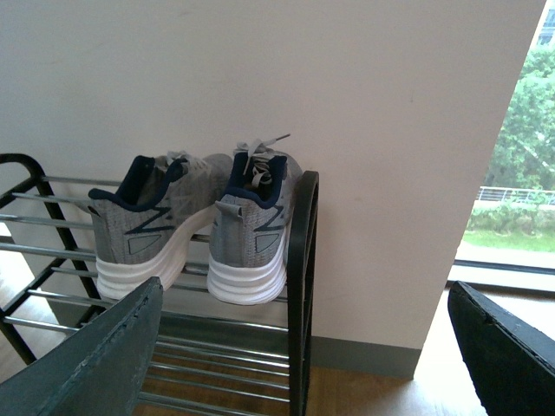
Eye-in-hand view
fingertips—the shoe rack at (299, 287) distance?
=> 28.4 cm
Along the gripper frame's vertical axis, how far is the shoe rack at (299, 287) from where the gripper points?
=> down by 19.0 cm
